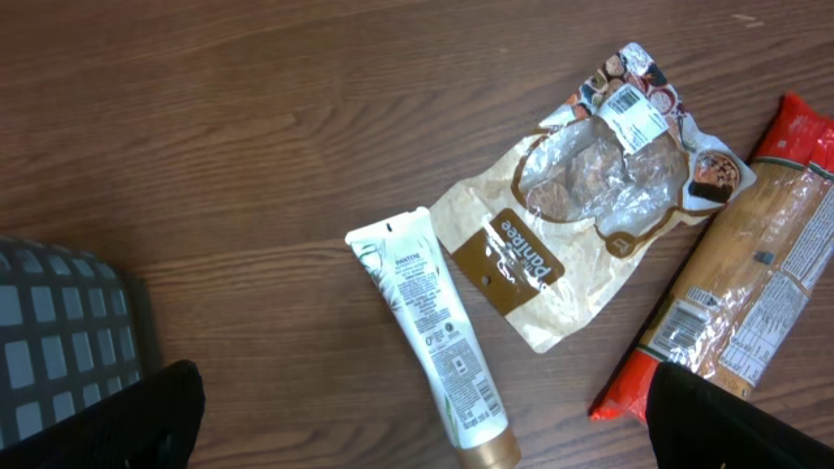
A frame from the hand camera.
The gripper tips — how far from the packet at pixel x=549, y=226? 26.5 centimeters
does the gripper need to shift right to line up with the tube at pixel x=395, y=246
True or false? false
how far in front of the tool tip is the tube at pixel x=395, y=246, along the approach 23.5 centimeters
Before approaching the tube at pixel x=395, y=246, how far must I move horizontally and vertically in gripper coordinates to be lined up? left: 1.9 centimeters / down: 8.8 centimeters
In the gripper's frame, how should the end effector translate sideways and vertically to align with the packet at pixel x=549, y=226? right: 10.3 centimeters / down: 6.8 centimeters
